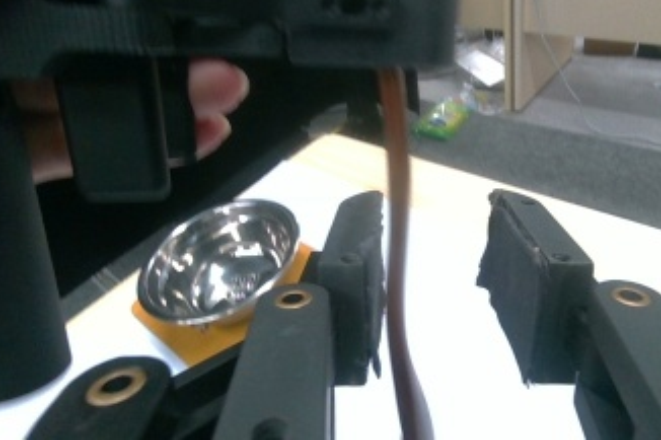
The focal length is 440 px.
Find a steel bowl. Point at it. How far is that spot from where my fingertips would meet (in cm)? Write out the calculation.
Where the fingertips would meet: at (432, 223), depth ≈ 11.2 cm
Steel bowl: at (219, 262), depth ≈ 41.3 cm
Forward = object depth − fingertip depth = 41.3 − 11.2 = 30.1 cm
Right of the fingertips ≈ -17.5 cm
Down from the fingertips ≈ 5.5 cm
Distance = √(forward² + right² + down²) = √(30.1² + (-17.5)² + 5.5²) = 35.2 cm
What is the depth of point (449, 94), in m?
2.003
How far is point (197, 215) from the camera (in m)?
0.410
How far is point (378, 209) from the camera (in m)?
0.095
